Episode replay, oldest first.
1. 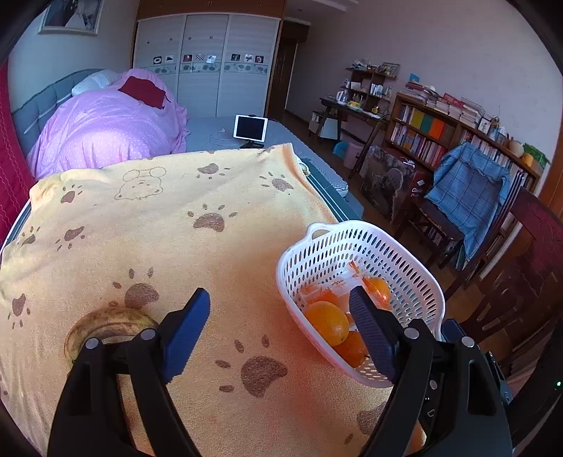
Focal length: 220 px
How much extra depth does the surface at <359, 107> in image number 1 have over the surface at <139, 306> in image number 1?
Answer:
1975 mm
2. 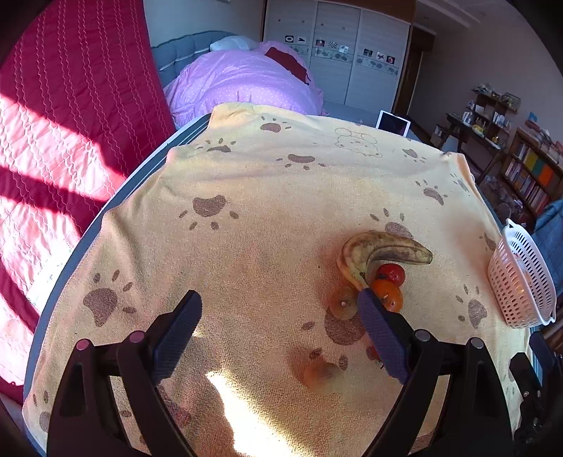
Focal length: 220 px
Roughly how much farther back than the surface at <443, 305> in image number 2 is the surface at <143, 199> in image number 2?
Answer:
66 mm
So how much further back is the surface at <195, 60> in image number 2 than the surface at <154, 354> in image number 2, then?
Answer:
930 mm
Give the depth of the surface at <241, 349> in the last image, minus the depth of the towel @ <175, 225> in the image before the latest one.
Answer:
-135 mm
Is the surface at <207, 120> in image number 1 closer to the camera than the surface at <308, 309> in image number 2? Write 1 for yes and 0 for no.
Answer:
0
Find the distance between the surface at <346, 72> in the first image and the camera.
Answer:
2589 mm
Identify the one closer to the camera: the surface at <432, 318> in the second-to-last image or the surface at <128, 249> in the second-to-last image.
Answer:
the surface at <432, 318> in the second-to-last image
